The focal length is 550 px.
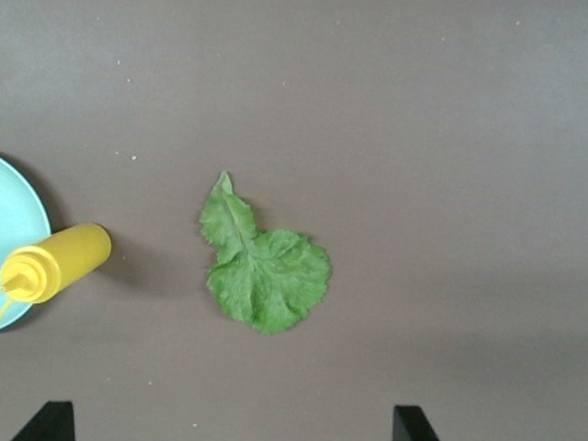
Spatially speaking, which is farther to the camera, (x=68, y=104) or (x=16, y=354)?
(x=16, y=354)

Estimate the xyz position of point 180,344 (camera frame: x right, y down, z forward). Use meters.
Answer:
(-0.122, 0.133, 0.576)

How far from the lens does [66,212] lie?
55.5 centimetres

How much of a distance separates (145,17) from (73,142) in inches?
5.68

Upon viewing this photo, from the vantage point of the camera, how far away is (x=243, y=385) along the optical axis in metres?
0.582

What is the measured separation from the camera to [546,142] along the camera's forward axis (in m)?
0.544

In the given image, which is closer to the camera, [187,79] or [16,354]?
[187,79]

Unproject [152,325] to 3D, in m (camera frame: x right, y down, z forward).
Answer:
(-0.151, 0.111, 0.573)

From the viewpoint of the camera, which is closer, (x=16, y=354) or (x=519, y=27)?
(x=519, y=27)

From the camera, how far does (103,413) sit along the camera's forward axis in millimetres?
588

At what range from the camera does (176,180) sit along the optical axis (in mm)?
550

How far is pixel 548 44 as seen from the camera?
0.530 m

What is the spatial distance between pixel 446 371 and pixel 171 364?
0.293 m

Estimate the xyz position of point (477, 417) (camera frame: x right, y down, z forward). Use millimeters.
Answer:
(196, 211, 586)

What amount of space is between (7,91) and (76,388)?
322 mm

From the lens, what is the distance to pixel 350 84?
1.759 feet

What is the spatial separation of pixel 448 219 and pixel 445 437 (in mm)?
237

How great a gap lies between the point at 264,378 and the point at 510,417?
0.873 ft

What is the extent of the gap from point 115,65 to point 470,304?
1.426ft

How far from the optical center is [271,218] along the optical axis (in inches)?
21.89

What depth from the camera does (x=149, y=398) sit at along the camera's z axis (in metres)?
0.585
